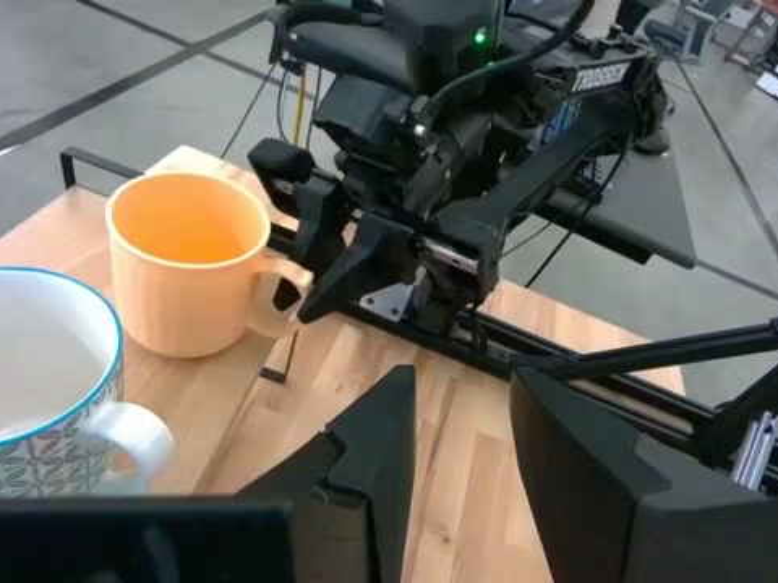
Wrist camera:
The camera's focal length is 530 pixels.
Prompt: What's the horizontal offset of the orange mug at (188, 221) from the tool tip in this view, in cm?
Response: Just about 15.6 centimeters left.

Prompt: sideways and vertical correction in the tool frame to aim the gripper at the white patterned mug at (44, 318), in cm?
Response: Shift 17.0 centimeters left and 2.9 centimeters down.

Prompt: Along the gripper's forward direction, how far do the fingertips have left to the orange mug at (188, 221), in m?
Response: 0.229 meters along the approach axis.

